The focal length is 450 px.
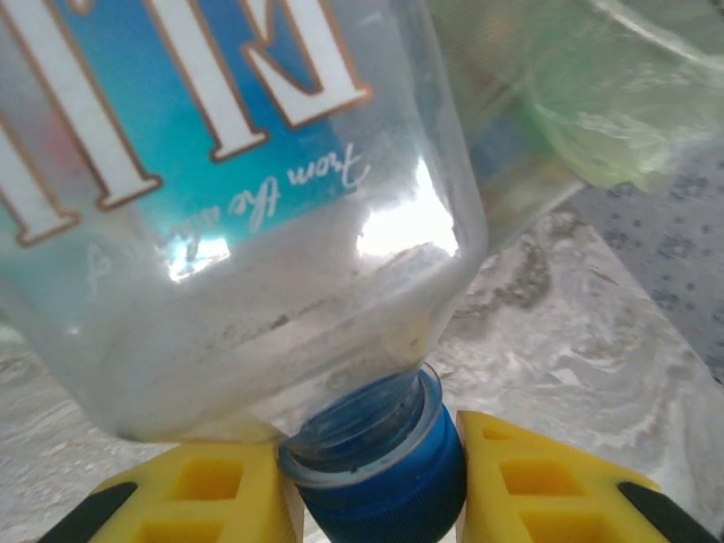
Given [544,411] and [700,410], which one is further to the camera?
[700,410]

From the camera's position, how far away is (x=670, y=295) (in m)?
0.664

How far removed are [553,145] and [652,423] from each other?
35.9 centimetres

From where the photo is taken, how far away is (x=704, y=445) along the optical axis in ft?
1.661

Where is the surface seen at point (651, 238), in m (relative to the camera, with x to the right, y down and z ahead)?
(0.427, -0.051, 0.662)

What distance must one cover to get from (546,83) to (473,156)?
9.2cm

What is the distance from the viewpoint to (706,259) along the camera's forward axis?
24.11 inches

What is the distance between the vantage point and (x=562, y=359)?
0.490 metres

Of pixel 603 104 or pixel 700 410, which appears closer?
pixel 603 104

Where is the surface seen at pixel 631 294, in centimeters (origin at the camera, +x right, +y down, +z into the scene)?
(35.8, 3.0, 59.6)

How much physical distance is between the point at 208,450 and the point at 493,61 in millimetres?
320

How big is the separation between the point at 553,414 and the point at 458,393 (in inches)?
4.40

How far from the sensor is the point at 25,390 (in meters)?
0.295

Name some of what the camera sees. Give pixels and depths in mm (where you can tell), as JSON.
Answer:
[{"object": "ribbed blue plastic cap", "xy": [379, 475]}, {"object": "translucent plastic bin", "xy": [587, 102], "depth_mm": 288}]

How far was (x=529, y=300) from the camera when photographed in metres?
0.517

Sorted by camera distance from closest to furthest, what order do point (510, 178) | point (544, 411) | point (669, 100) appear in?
point (669, 100) < point (510, 178) < point (544, 411)

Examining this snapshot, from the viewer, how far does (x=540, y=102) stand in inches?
11.89

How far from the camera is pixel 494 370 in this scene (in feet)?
1.470
